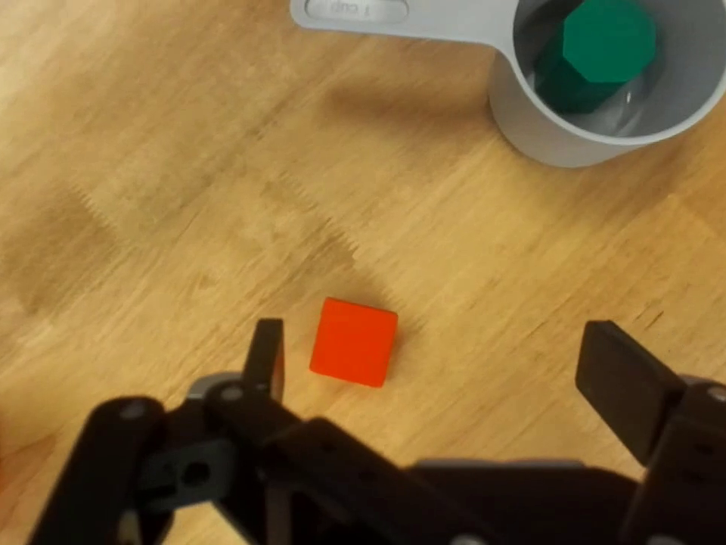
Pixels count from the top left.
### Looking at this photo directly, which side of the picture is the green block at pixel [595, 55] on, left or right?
Right

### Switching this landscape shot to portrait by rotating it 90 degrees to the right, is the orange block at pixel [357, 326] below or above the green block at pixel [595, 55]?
Above

